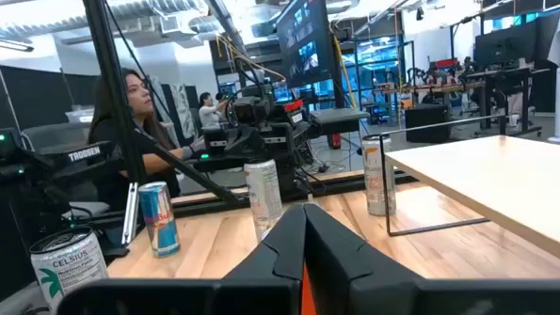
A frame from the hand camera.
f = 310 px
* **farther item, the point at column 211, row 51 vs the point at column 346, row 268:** The point at column 211, row 51
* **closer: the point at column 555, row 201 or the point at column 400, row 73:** The point at column 555, row 201
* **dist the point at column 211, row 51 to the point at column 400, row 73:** 10 feet
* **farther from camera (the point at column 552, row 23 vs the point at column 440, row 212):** The point at column 552, row 23
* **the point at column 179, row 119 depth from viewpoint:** 15 feet
